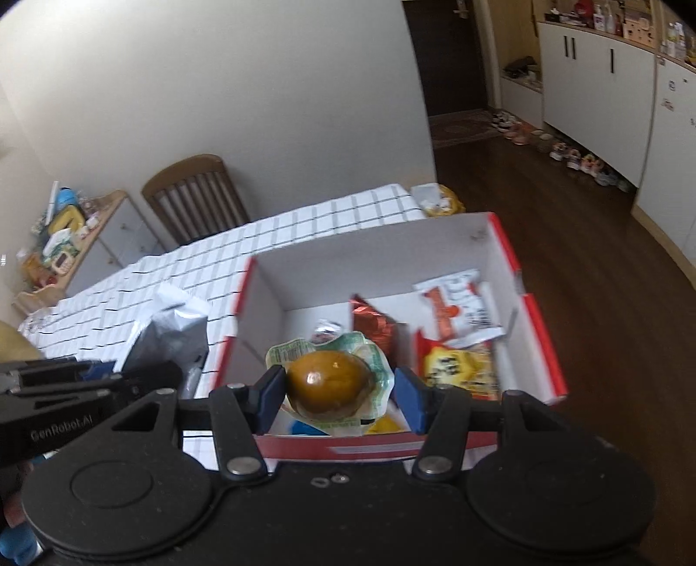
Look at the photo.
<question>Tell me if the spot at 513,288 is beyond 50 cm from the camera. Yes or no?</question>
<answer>no</answer>
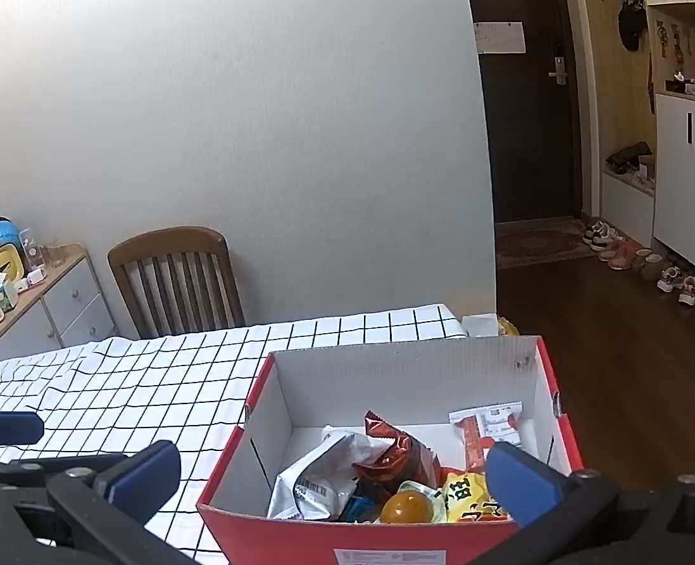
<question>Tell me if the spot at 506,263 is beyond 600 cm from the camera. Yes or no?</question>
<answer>no</answer>
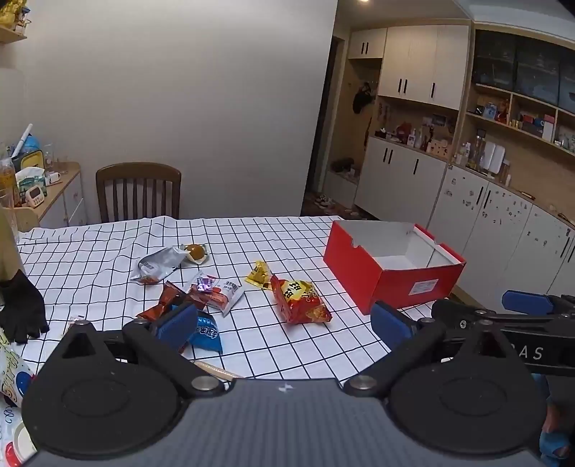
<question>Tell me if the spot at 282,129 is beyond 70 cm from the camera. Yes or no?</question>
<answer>yes</answer>
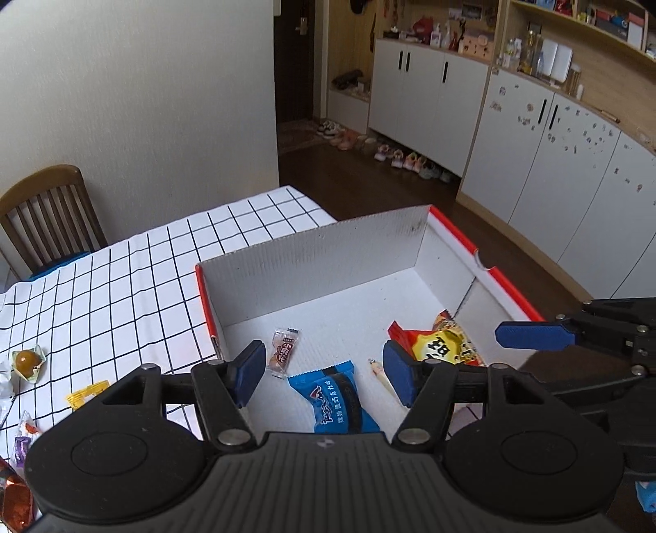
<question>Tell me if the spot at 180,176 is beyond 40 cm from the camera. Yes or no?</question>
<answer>yes</answer>
